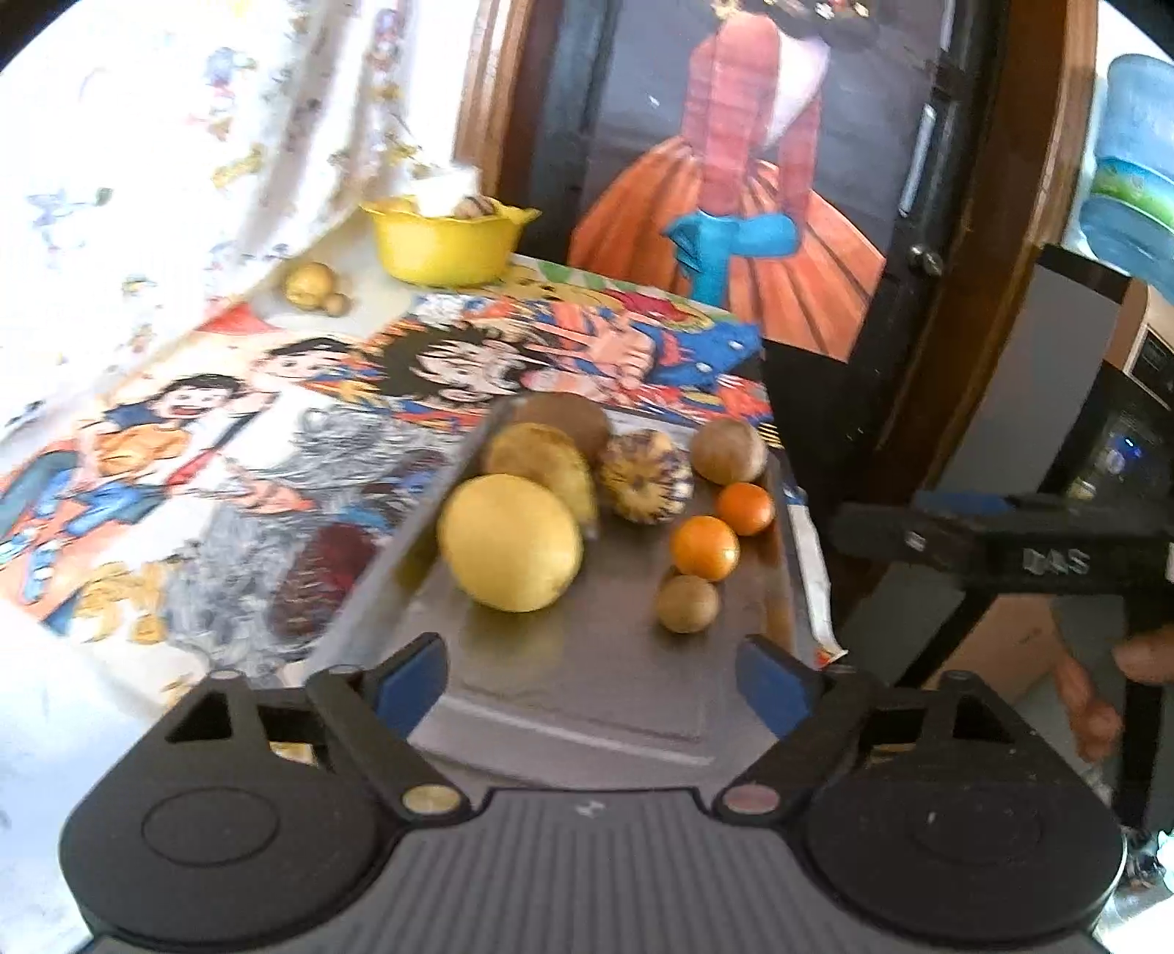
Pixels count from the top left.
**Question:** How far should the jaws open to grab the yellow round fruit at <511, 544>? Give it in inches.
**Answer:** 2.4 in

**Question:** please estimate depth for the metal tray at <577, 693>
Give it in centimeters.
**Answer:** 21.0 cm

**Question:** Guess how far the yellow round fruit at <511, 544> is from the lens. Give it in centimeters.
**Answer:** 21.3 cm

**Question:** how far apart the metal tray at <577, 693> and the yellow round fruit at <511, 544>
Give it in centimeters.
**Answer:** 6.5 cm

